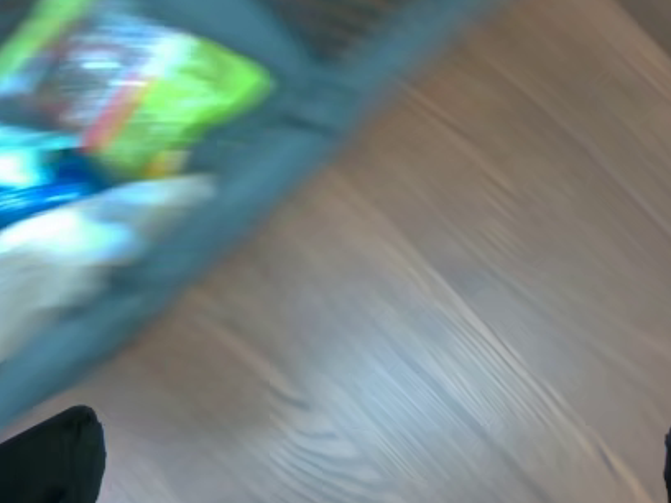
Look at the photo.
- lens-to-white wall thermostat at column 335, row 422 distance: no white wall thermostat in this image
- the green packet at column 119, row 59 distance from lens: 44.7 cm
- the point at column 214, row 454 z distance from camera: 43.6 cm
